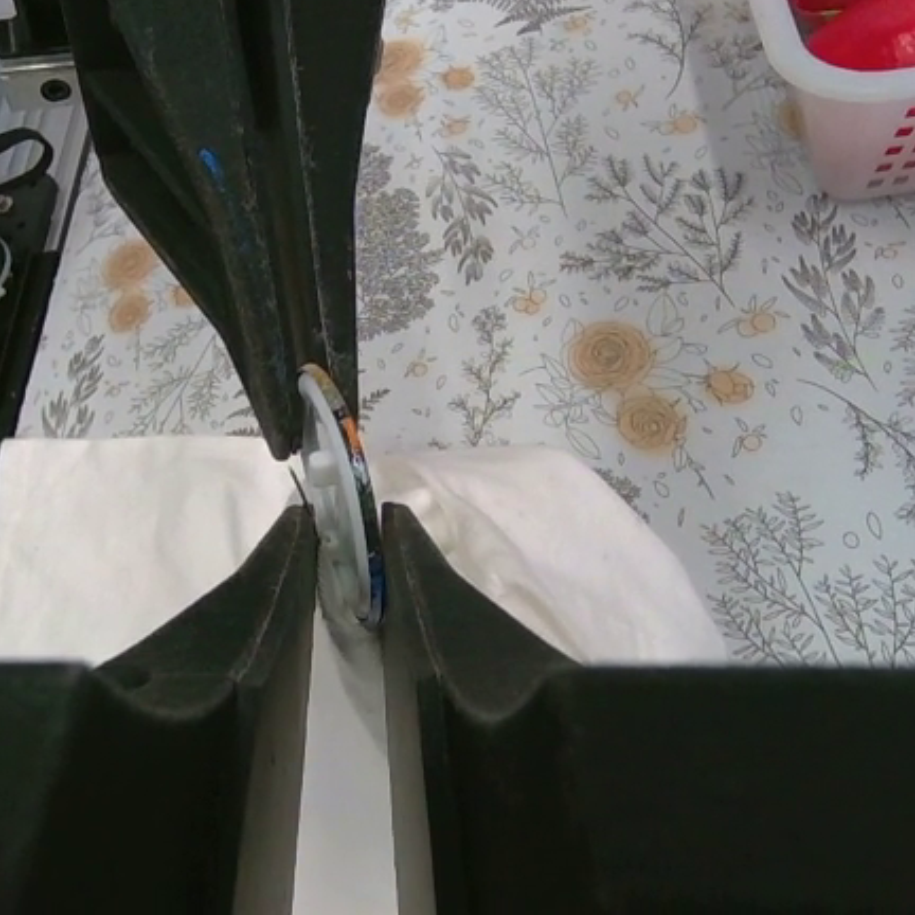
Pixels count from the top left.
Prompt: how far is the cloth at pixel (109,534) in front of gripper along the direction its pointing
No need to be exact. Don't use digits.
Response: Fifteen centimetres.

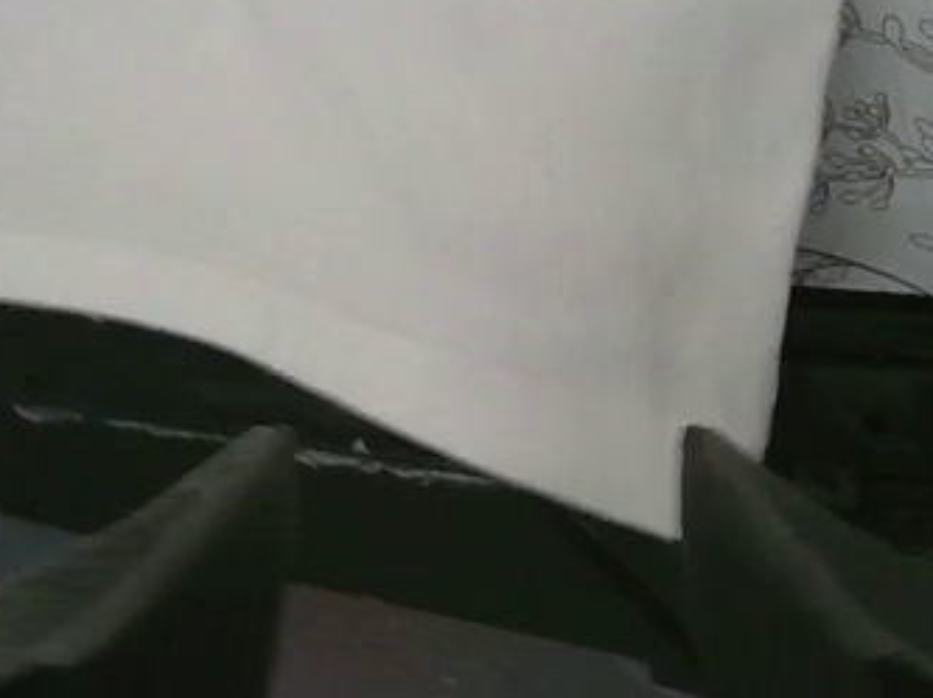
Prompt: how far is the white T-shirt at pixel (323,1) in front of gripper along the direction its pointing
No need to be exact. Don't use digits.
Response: Sixteen centimetres.

